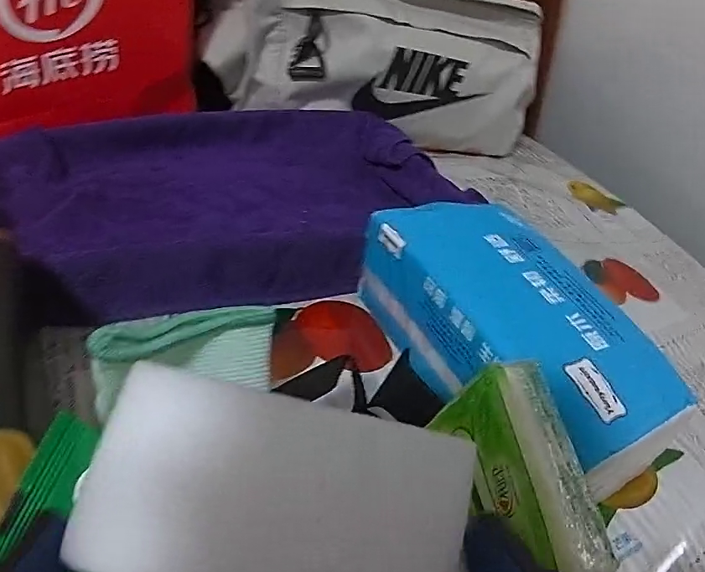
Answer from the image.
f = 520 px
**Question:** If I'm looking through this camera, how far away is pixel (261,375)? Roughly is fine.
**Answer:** 7 inches

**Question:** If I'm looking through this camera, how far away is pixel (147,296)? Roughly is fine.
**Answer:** 9 inches

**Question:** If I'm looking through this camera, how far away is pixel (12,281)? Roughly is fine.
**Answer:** 7 inches

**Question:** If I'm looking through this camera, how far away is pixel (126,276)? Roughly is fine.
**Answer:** 9 inches

